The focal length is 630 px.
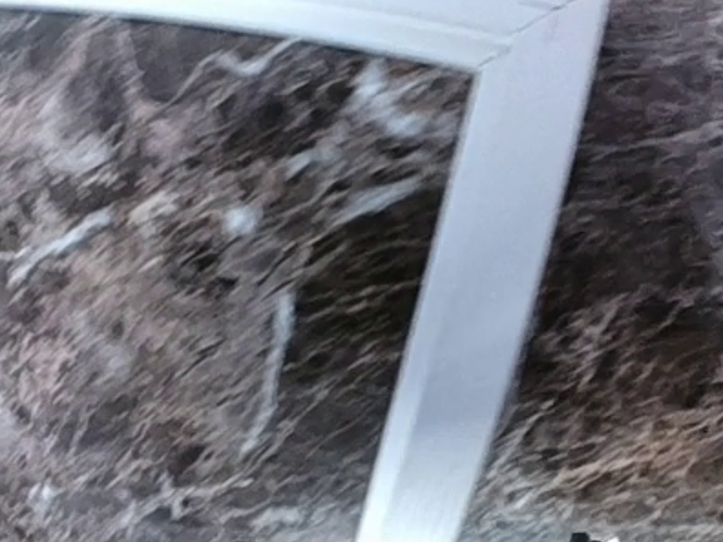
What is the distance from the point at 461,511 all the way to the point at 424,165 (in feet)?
0.248

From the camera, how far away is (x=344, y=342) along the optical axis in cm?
13.6

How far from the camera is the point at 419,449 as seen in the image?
5.19 inches

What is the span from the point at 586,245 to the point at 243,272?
0.076m

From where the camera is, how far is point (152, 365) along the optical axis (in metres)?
0.154

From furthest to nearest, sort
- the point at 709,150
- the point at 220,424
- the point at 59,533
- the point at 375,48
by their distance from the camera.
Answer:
the point at 59,533
the point at 220,424
the point at 375,48
the point at 709,150

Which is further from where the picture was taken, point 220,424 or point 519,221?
point 220,424

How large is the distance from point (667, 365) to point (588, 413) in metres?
0.019

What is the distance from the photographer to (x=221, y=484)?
0.151 metres

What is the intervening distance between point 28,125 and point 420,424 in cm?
13.8

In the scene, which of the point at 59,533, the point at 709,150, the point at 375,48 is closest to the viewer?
the point at 709,150

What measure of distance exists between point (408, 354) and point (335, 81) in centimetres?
6.1

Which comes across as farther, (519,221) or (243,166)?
(243,166)

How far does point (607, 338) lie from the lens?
118 millimetres

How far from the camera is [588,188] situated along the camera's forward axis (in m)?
0.117

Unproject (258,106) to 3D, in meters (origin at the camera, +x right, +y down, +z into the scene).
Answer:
(-0.024, -0.037, 0.139)

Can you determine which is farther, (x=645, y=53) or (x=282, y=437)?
(x=282, y=437)

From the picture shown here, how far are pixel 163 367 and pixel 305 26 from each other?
9.0 centimetres

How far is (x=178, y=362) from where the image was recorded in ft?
0.497

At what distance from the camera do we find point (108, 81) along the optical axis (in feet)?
0.501

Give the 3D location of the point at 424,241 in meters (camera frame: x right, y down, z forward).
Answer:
(0.013, -0.006, 0.129)

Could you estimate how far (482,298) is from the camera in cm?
12.4

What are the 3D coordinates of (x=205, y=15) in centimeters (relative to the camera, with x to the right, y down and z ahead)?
(-3.9, -6.2, 14.1)
